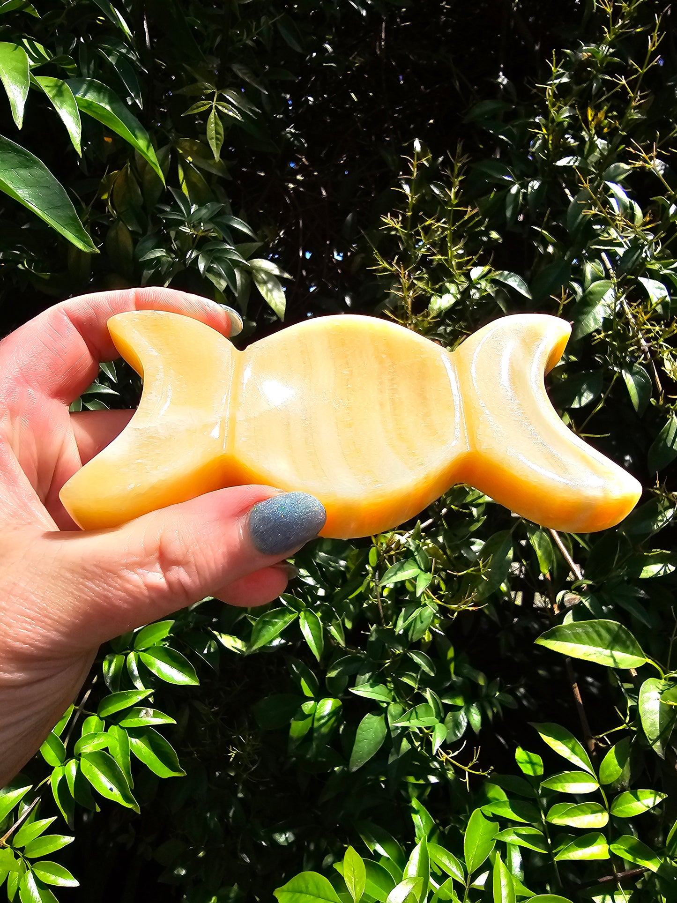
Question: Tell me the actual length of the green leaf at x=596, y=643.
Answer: 32 millimetres.

